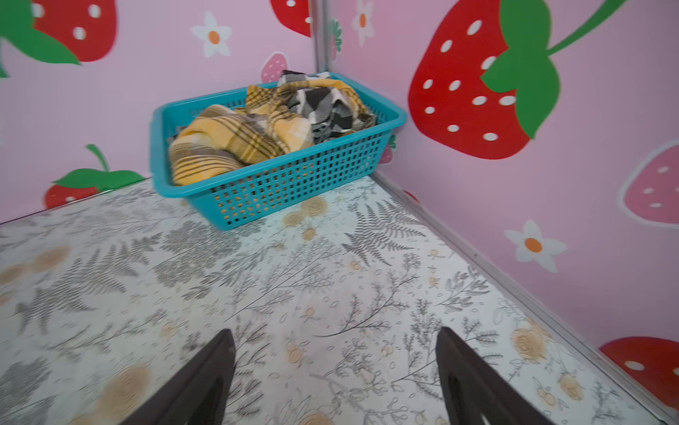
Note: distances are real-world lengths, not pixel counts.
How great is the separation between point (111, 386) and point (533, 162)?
0.489 metres

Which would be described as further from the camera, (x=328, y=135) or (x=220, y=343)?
(x=328, y=135)

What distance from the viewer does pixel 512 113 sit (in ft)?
0.905

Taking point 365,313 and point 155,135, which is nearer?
point 365,313

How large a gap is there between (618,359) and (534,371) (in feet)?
0.345

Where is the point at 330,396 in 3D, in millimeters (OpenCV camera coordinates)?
(-5, 161, 216)

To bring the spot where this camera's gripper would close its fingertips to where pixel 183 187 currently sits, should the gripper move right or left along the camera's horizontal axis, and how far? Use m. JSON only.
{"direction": "left", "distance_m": 0.163}

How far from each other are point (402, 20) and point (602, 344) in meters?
0.462

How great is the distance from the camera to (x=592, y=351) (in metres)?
0.254

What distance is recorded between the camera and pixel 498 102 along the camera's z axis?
11.21 inches

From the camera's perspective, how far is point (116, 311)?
274mm

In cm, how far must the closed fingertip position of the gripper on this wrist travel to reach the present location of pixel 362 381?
16.7

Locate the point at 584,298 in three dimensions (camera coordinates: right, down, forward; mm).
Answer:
(283, 97, 270)

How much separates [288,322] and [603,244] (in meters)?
0.339

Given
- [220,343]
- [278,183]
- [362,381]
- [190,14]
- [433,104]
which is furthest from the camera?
[190,14]

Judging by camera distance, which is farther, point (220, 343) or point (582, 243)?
point (582, 243)

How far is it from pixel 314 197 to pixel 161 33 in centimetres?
35.6

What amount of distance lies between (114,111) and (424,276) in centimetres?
55.9

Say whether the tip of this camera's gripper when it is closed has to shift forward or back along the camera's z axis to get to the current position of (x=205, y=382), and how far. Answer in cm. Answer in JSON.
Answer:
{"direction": "back", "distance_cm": 2.0}

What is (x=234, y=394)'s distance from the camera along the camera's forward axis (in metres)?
0.218

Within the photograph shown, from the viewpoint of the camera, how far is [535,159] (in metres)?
0.272

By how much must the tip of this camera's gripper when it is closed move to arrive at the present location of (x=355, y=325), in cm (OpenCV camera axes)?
(2.3, 7.0, 16.4)

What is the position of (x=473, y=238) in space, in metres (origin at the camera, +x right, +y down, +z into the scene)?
(0.209, 0.046, 0.363)

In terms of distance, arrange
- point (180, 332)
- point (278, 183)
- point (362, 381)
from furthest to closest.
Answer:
1. point (278, 183)
2. point (180, 332)
3. point (362, 381)

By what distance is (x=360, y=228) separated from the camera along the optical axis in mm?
352

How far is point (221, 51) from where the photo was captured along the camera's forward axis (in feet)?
1.463

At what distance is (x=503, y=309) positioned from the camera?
0.266 m
